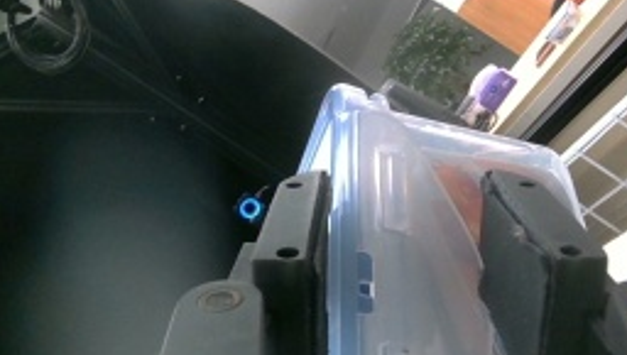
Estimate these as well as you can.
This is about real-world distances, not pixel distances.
distance from the spot at pixel 91,295 to the spot at pixel 456,214 is roughly 1.4 m
The depth of the spot at pixel 206,1 is 1.5 m.
The estimated distance from the spot at pixel 508,3 to the spot at pixel 72,219 is 3.2 m.
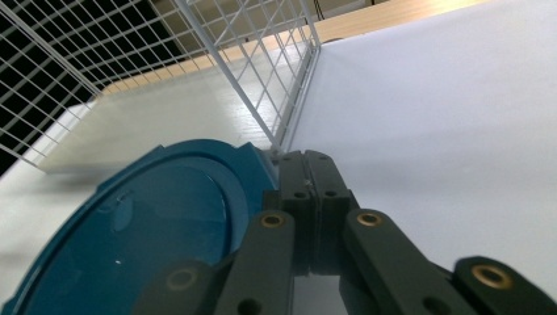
distance from the spot at pixel 346,32 to the spot at pixel 514,122 is roughly 0.2 m
The estimated distance from the spot at pixel 528,34 to the spot at pixel 128,190 is 0.3 m.
